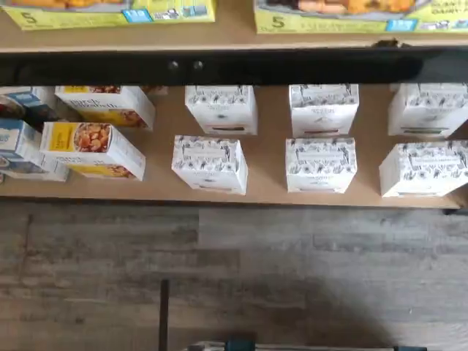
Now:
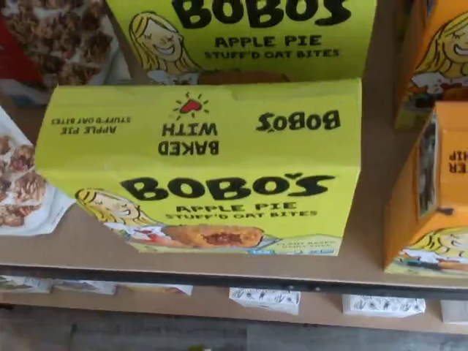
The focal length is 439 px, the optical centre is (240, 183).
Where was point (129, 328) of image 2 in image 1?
[85, 217]
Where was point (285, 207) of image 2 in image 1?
out of view
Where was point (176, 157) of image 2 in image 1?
out of view
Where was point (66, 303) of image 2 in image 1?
[19, 191]
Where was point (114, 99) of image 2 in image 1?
out of view
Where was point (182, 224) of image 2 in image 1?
out of view
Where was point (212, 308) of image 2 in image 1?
[163, 192]
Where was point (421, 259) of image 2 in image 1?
out of view
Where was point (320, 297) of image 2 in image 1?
[267, 178]
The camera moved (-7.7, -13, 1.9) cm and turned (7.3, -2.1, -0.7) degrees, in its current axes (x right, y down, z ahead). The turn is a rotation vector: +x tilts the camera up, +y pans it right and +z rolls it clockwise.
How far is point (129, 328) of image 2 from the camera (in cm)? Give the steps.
Same point in image 1: (85, 217)
Lens distortion: small
With the camera's turn undone = (85, 217) rotated by (-7.3, 2.1, 0.7) degrees = (100, 272)
Shift in y = 272 - 328 = -56 px
Pixels from centre = 272 - 183 = 89 px
Depth = (focal length * move down - pixels from centre * move ahead) / shift = (439 * (-13) - 89 * 1.9) / (-56) = (-5707 - 169.1) / (-56) = -5876.1 / (-56) = 104.9 cm
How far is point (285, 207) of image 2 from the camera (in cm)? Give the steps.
Same point in image 1: out of view, so can't triangulate
Estimated depth: about 23.7 cm
